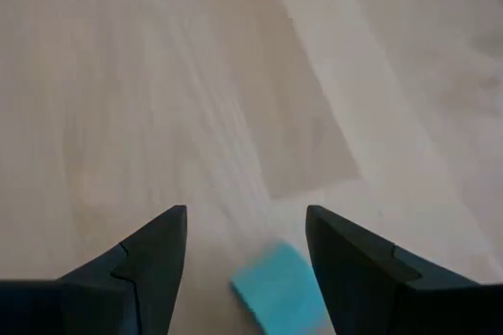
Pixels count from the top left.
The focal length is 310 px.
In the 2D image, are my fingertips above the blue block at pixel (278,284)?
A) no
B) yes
B
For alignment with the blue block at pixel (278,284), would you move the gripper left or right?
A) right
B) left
A
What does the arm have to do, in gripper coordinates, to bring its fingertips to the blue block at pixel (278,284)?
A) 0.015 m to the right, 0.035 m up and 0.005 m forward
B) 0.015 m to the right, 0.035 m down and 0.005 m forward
B
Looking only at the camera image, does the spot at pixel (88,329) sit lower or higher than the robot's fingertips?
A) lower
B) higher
A
